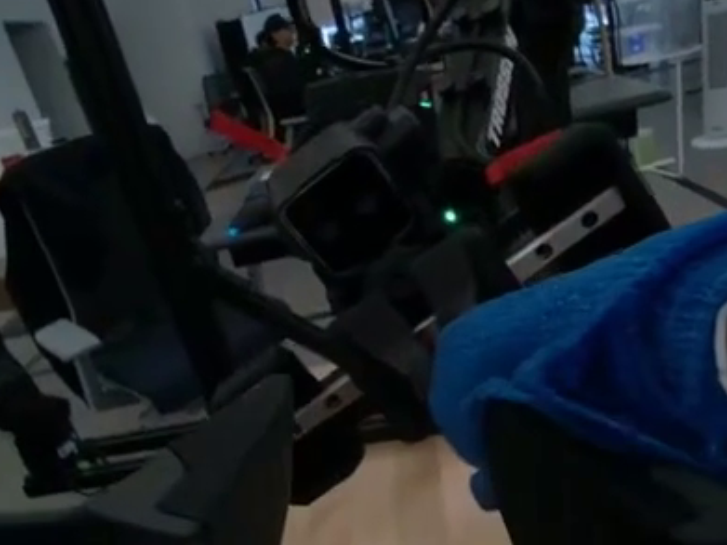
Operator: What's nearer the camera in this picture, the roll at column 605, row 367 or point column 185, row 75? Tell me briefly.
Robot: That would be the roll at column 605, row 367.
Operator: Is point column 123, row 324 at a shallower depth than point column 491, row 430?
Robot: No.
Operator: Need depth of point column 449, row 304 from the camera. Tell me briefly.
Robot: Close to 21.2 centimetres.
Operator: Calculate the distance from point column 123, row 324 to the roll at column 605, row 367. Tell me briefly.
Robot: About 178.7 centimetres apart.
